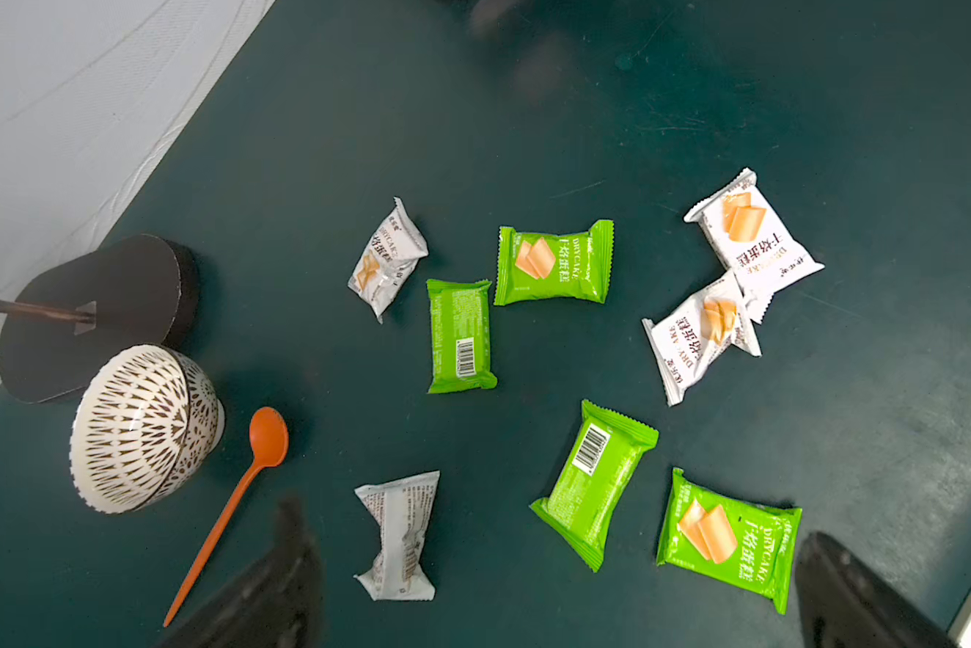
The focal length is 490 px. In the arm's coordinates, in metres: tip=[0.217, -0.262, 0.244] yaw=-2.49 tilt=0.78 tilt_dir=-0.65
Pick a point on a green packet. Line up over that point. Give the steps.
Green packet: at (614, 439)
Going straight down, the gripper lands at: (657, 469)
Gap right in the picture ≈ -0.023 m
Gap up in the picture ≈ 0.018 m
Picture right, in the arm's axes = (cos(yaw), sin(yaw)) = (cos(-2.49), sin(-2.49)) = (-0.795, -0.606)
Picture up, in the arm's axes = (-sin(yaw), cos(yaw)) = (0.606, -0.795)
Move = gap right × picture right + gap up × picture up = -0.023 × (-0.795, -0.606) + 0.018 × (0.606, -0.795) = (0.029, 0.000) m
Target = tip + move = (0.217, -0.262) + (0.029, 0.000) = (0.246, -0.262) m
Length of the move = √(0.029² + 0.000²) = 0.029 m
Lined up before the move (within 0.02 m)? 0.029 ≥ 0.02, so no
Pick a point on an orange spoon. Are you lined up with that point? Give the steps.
Orange spoon: at (267, 424)
Going straight down, the gripper lands at: (657, 469)
Gap right in the picture ≈ -0.290 m
Gap up in the picture ≈ 0.029 m
Picture right, in the arm's axes = (cos(yaw), sin(yaw)) = (cos(-2.49), sin(-2.49)) = (-0.795, -0.606)
Picture up, in the arm's axes = (-sin(yaw), cos(yaw)) = (0.606, -0.795)
Move = gap right × picture right + gap up × picture up = -0.290 × (-0.795, -0.606) + 0.029 × (0.606, -0.795) = (0.248, 0.153) m
Target = tip + move = (0.217, -0.262) + (0.248, 0.153) = (0.465, -0.109) m
Length of the move = √(0.248² + 0.153²) = 0.291 m
Lined up (within 0.02 m)? 0.291 ≥ 0.02, so no
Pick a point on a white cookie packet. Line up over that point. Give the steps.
White cookie packet: at (394, 249)
Going straight down, the gripper lands at: (657, 469)
Gap right in the picture ≈ -0.188 m
Gap up in the picture ≈ 0.149 m
Picture right, in the arm's axes = (cos(yaw), sin(yaw)) = (cos(-2.49), sin(-2.49)) = (-0.795, -0.606)
Picture up, in the arm's axes = (-sin(yaw), cos(yaw)) = (0.606, -0.795)
Move = gap right × picture right + gap up × picture up = -0.188 × (-0.795, -0.606) + 0.149 × (0.606, -0.795) = (0.240, -0.005) m
Target = tip + move = (0.217, -0.262) + (0.240, -0.005) = (0.457, -0.267) m
Length of the move = √(0.240² + (-0.005)²) = 0.240 m
Lined up before the move (within 0.02 m)? 0.240 ≥ 0.02, so no
